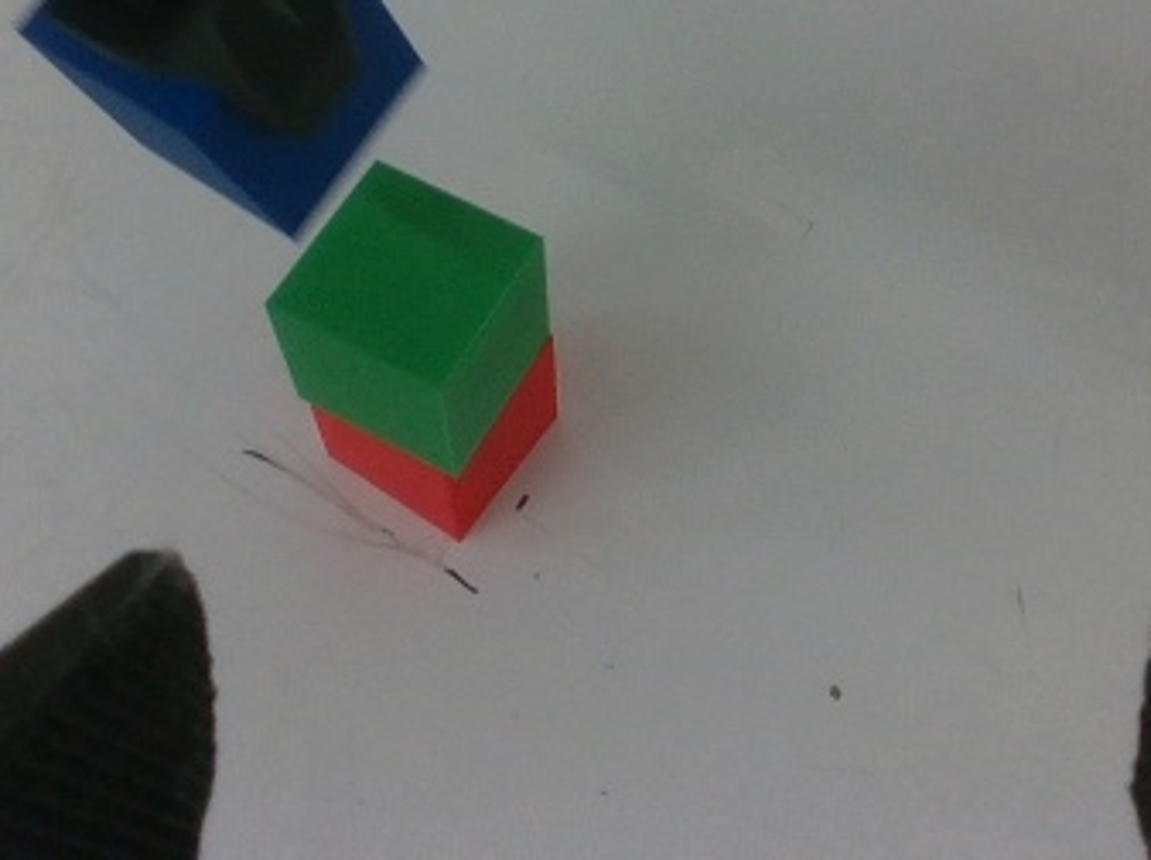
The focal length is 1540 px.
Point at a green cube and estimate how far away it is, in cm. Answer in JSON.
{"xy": [408, 308], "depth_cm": 38.0}
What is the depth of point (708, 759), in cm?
41.4
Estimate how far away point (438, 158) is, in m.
0.534
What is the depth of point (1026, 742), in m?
0.416
